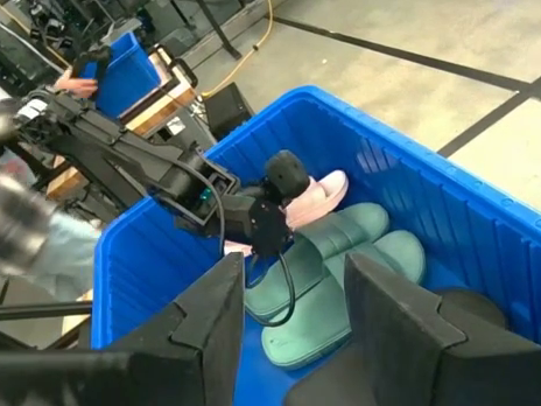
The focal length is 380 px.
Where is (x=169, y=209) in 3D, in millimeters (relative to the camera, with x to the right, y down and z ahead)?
(-125, 8, 471)

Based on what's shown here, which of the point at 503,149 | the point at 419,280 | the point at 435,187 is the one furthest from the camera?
the point at 503,149

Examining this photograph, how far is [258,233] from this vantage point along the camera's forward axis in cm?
44.0

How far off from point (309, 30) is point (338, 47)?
2.224ft

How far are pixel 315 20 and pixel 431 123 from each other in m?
2.26

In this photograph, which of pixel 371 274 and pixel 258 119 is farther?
pixel 258 119

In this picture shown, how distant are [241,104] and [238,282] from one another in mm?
2081

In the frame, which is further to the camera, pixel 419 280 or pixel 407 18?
pixel 407 18

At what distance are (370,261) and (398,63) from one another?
105.39 inches

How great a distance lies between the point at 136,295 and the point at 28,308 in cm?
24.9

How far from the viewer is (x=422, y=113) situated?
2.03 meters

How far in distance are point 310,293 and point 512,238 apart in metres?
0.28

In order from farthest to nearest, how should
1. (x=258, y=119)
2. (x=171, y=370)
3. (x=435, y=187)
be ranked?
(x=258, y=119) → (x=435, y=187) → (x=171, y=370)

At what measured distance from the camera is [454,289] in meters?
0.46

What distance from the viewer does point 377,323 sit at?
0.266ft

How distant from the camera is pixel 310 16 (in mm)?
3800

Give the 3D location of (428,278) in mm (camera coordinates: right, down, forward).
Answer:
(215, 102, 517)

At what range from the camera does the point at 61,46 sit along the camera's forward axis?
1.93m

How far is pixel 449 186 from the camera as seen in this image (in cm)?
36.9

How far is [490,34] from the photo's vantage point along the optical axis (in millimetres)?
2186

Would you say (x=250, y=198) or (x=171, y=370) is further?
(x=250, y=198)

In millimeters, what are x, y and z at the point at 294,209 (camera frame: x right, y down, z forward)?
(37, 10, 595)

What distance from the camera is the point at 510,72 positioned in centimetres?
190.3
